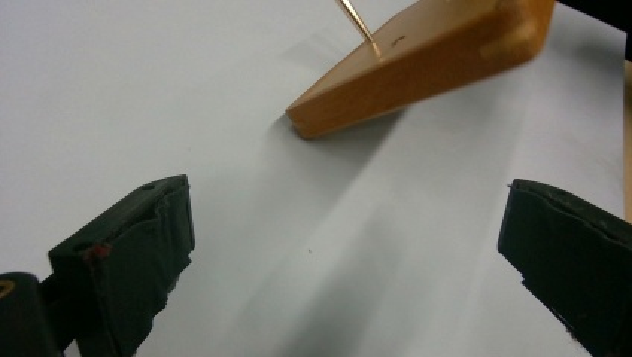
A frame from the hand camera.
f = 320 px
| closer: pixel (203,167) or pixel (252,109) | pixel (203,167) |
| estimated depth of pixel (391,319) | 14.0 cm |
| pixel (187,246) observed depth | 8.5 cm |
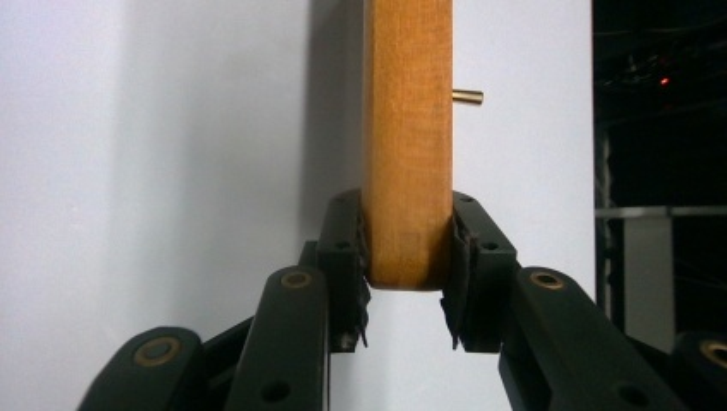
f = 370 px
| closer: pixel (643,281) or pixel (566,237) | pixel (566,237) |
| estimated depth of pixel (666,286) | 138.2 cm |
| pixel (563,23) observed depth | 36.5 cm |
